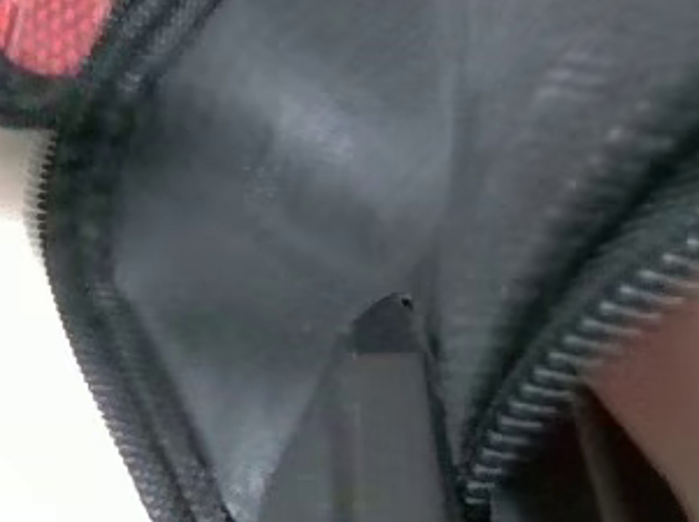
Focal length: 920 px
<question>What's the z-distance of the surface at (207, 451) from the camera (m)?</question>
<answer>0.117 m.</answer>
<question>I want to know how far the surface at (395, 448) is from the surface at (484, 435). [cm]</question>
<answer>0.7 cm.</answer>
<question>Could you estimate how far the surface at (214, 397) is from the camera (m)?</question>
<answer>0.121 m.</answer>
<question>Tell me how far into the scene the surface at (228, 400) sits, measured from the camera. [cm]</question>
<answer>11.9 cm.</answer>
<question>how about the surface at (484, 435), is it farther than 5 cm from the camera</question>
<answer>Yes.</answer>
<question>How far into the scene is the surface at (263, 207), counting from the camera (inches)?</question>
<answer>5.2 in.</answer>
